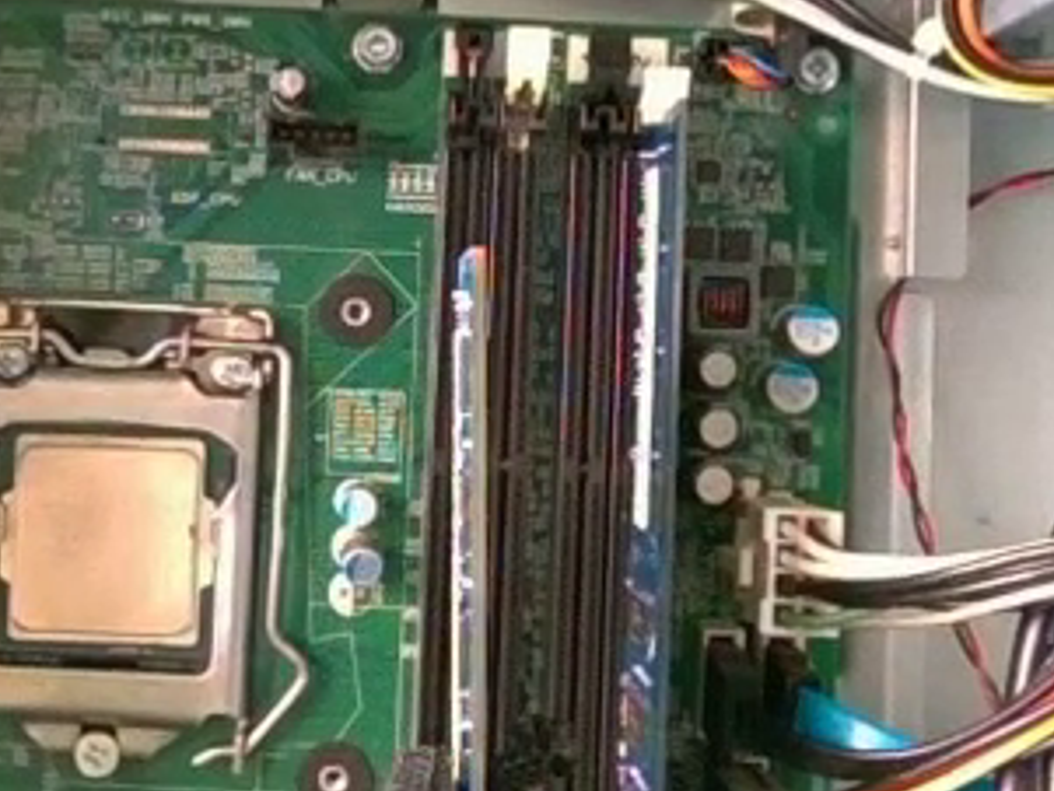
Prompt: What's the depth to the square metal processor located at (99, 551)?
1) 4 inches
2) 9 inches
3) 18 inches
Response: 2

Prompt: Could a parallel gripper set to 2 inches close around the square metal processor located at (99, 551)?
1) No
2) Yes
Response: 2

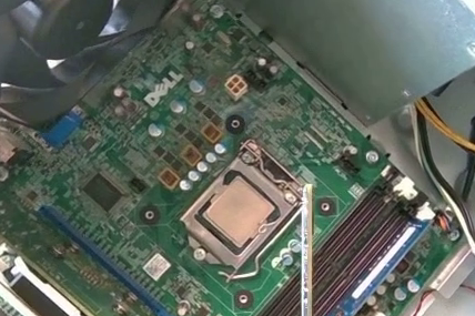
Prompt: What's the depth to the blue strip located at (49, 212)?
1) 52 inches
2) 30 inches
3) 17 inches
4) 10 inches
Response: 4

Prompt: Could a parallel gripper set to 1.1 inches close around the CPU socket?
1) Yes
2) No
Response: 2

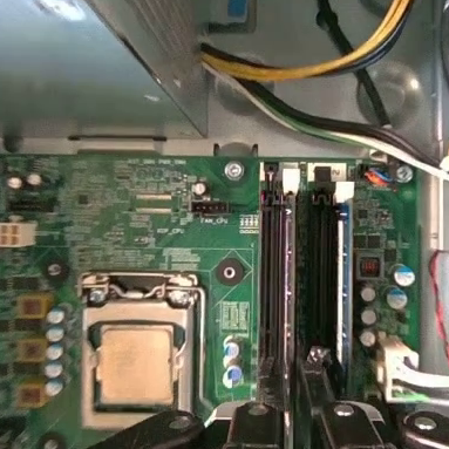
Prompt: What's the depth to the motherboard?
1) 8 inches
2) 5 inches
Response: 1

